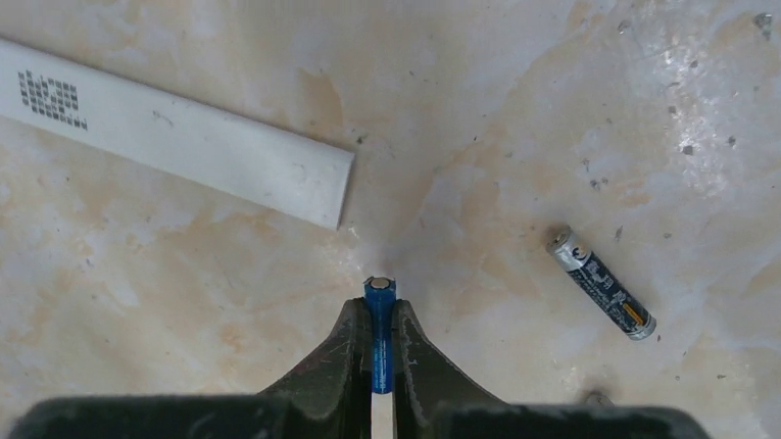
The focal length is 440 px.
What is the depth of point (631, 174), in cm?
12.7
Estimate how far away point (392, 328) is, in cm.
11.3
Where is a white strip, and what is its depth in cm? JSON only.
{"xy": [205, 145], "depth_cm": 15.4}
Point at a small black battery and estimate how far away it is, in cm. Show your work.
Position in the image: (573, 254)
Edge pixels: (556, 236), (648, 336)
Size in the image = sqrt((648 - 556)**2 + (336 - 236)**2) = 136 px
Real size ~ 4.3 cm
Distance = focal length * real size / size in the image = 440 * 4.3 / 136 = 13.9 cm
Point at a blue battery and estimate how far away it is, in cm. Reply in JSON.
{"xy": [380, 286], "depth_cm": 13.9}
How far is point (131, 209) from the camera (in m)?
0.178
